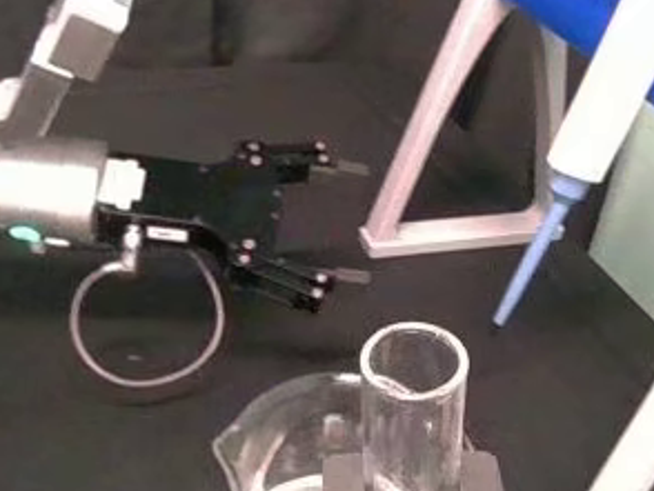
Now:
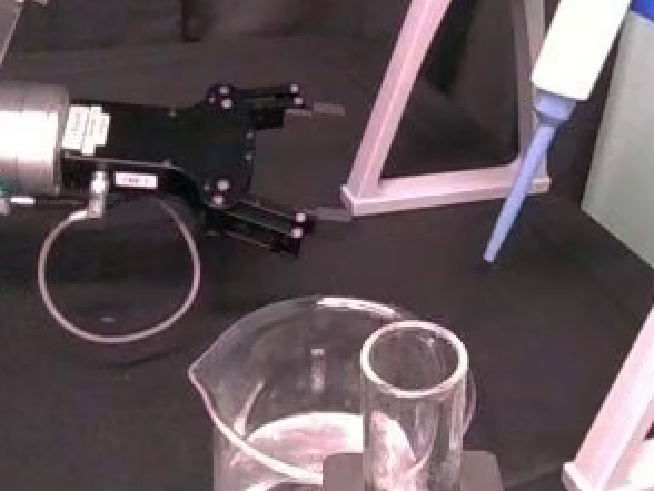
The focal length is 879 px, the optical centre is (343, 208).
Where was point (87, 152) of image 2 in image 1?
[123, 206]
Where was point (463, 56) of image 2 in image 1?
[486, 88]
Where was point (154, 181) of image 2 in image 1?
[184, 235]
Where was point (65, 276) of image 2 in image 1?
[94, 311]
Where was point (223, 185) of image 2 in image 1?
[249, 244]
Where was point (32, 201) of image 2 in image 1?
[66, 243]
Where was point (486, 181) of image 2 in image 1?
[501, 227]
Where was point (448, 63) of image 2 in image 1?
[470, 102]
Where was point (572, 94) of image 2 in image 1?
[587, 177]
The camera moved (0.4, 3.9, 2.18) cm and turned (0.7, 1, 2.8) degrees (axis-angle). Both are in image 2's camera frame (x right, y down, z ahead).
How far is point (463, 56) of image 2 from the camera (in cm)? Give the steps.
Same point in image 1: (486, 88)
Lens distortion: small
With the camera's turn undone = (486, 88) rotated by (-0.7, -1, -2.8) degrees = (464, 93)
Shift in y = 93 - 56 = 37 px
Pixels from centre = 93 - 208 = -115 px
Depth = (focal length * move down - pixels from centre * move ahead) / shift = (879 * 3.9 - (-115) * 2.18) / 37 = (3428.1 - (-250.7)) / 37 = 3678.8 / 37 = 99.4 cm
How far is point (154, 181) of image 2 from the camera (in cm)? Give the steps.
Same point in image 1: (184, 235)
Lens distortion: small
With the camera's turn undone = (184, 235) rotated by (-0.7, -1, -2.8) degrees = (170, 254)
Shift in y = 254 - 181 = 73 px
Pixels from centre = 254 - 208 = 46 px
Depth = (focal length * move down - pixels from centre * move ahead) / shift = (879 * 3.9 - 46 * 2.18) / 73 = (3428.1 - 100.28) / 73 = 3327.82 / 73 = 45.6 cm
